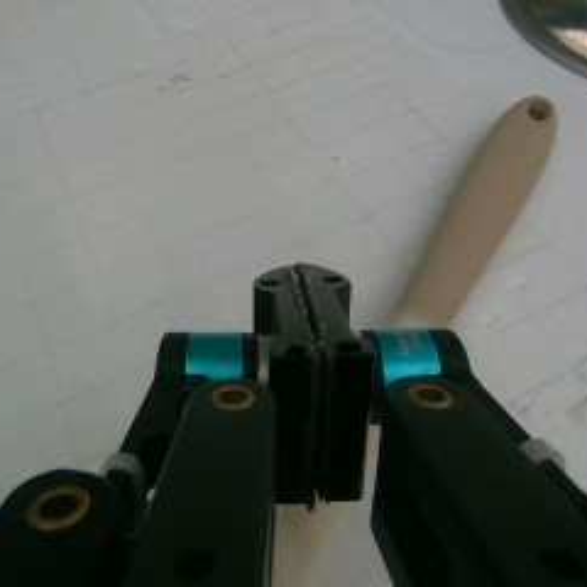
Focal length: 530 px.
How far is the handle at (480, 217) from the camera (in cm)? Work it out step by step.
Real size ≈ 2.2 cm
Endpoints: (451, 201), (506, 233)
Size in pixels = √((506 − 451)² + (233 − 201)²) = 64 px
Depth = focal length × real size ÷ size in pixels = 530 × 2.2 ÷ 64 = 18.2 cm
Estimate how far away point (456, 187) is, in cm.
19.6
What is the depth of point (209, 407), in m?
0.068
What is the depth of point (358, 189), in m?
0.198
